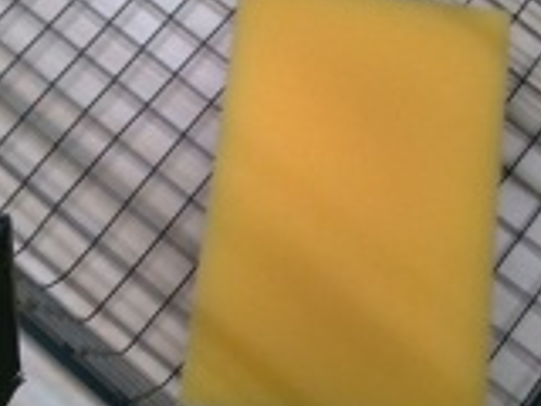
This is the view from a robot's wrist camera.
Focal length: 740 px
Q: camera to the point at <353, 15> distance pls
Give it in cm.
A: 18.6 cm.
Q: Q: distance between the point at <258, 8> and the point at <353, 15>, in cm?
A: 2.4 cm.
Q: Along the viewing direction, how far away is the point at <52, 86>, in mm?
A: 210 mm.
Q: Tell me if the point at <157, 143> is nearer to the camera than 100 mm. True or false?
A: False.
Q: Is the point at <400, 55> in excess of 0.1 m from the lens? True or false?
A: True.
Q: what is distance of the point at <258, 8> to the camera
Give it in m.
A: 0.185 m.
